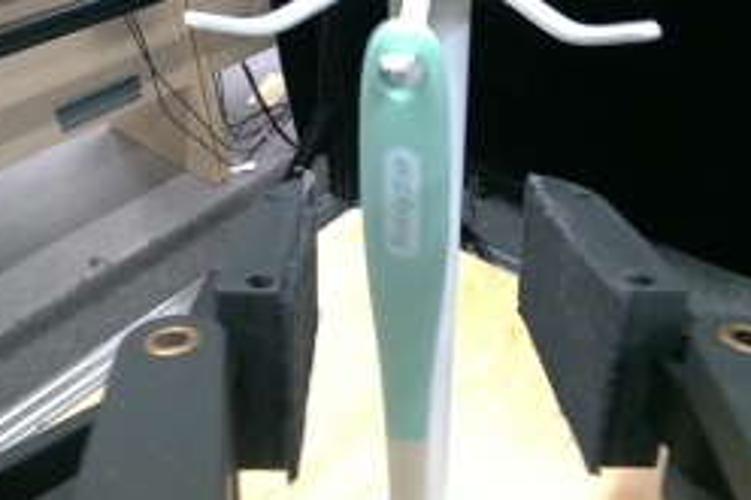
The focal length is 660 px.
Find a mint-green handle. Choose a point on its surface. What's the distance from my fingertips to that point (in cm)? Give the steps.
Where the fingertips would meet: pixel (410, 238), depth ~ 11.4 cm
Mint-green handle: pixel (404, 159), depth ~ 12.4 cm
Forward = object depth - fingertip depth = 12.4 - 11.4 = 1.0 cm
Right of the fingertips ~ 0.0 cm
Down from the fingertips ~ -1.4 cm
Straight-line distance = sqrt(forward**2 + right**2 + down**2) = sqrt(1.0**2 + 0.0**2 + (-1.4)**2) = 1.7 cm
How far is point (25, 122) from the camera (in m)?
1.445
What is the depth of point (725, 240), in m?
1.408
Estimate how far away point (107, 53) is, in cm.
153.5
